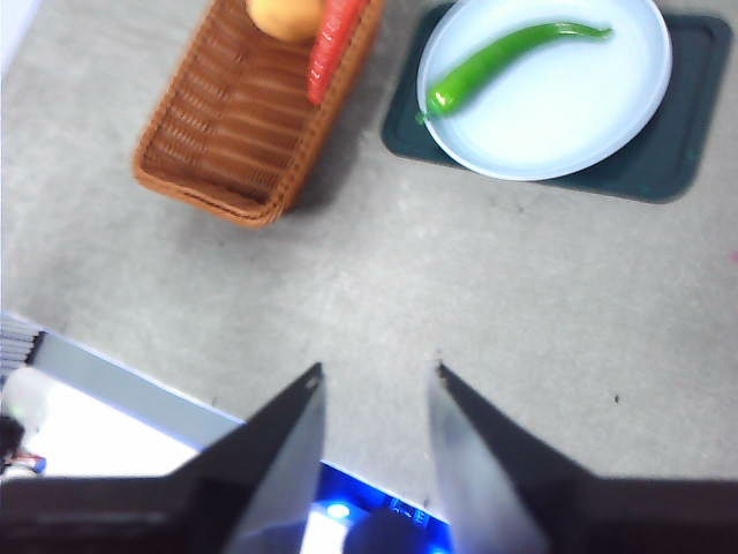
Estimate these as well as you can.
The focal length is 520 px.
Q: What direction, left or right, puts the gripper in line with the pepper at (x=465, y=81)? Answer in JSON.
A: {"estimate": "right"}
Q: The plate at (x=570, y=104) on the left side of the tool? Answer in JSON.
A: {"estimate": false}
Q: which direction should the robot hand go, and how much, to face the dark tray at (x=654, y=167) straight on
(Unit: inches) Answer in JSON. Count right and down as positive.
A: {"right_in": 8.4, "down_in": -0.1}
